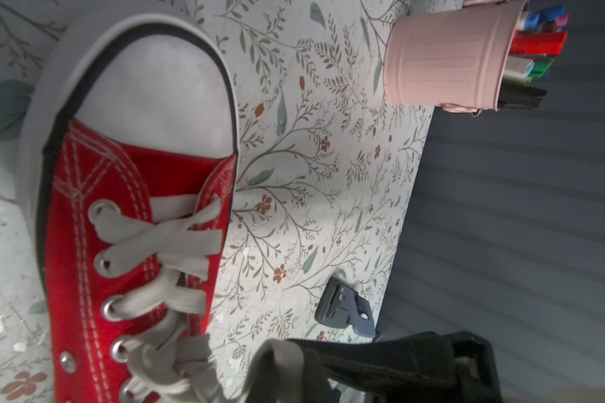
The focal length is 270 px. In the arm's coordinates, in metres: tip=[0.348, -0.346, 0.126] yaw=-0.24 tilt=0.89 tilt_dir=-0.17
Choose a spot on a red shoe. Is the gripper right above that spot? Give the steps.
Red shoe: pixel (129, 157)
Going straight down, the gripper lands at: (288, 364)
Gap right in the image ~ -0.014 m
Gap up in the image ~ 0.063 m
Image right, in the arm's axes = (cos(yaw), sin(yaw)) = (cos(-0.24), sin(-0.24)) = (0.971, -0.238)
Image up, in the arm's axes = (-sin(yaw), cos(yaw)) = (0.238, 0.971)
Move = gap right * image right + gap up * image up = -0.014 * (0.971, -0.238) + 0.063 * (0.238, 0.971) = (0.001, 0.065) m
Goal = tip + move = (0.348, -0.346) + (0.001, 0.065) = (0.349, -0.281) m
Distance to move = sqrt(0.001**2 + 0.065**2) = 0.065 m
Lined up (within 0.02 m)? 0.065 >= 0.02, so no
